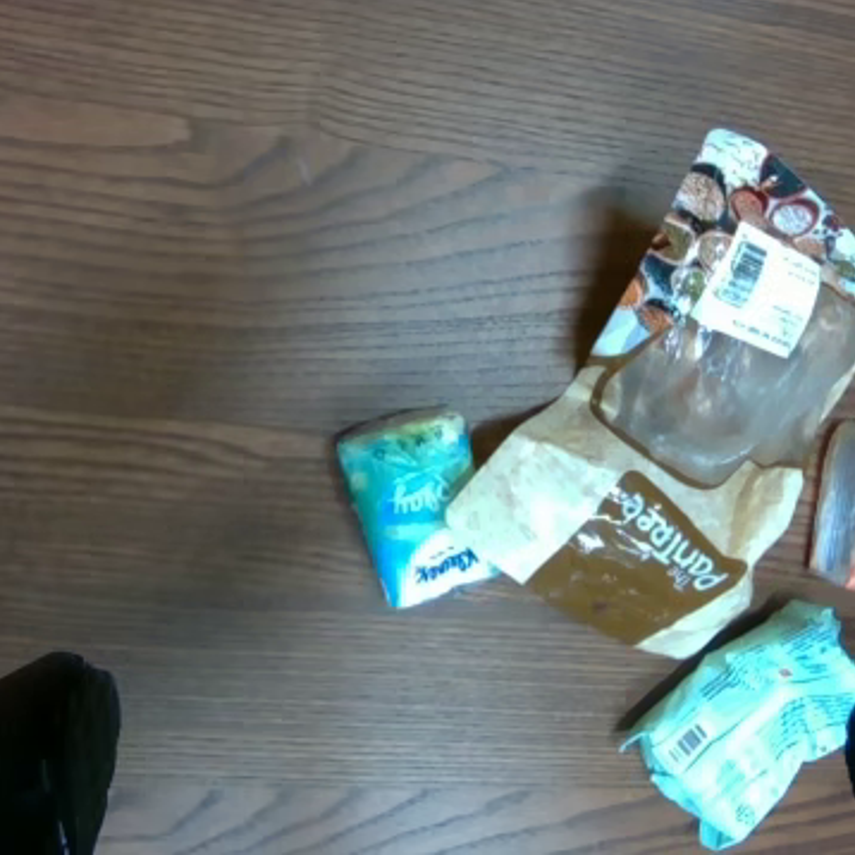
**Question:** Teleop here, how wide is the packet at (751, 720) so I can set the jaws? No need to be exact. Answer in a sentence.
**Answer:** The width of the packet at (751, 720) is 7cm.

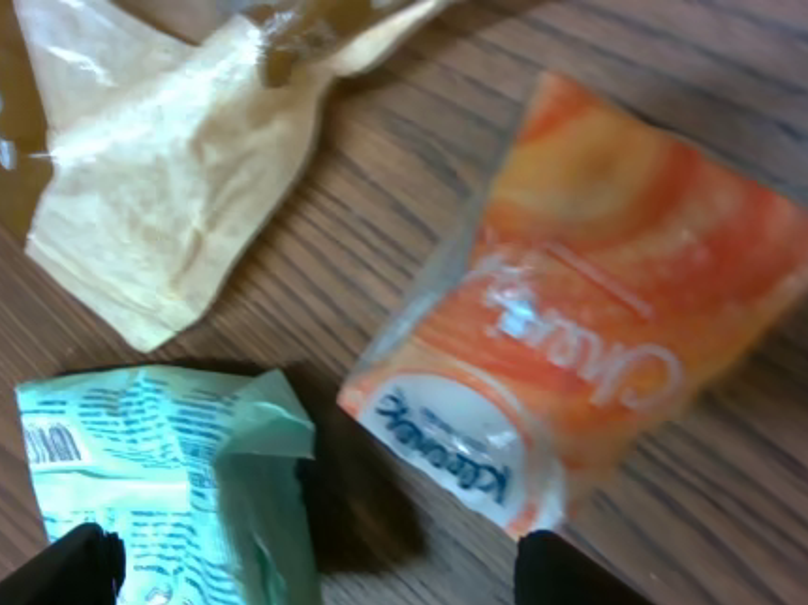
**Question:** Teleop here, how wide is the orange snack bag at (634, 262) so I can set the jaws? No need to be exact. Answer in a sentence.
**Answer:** The width of the orange snack bag at (634, 262) is 5cm.

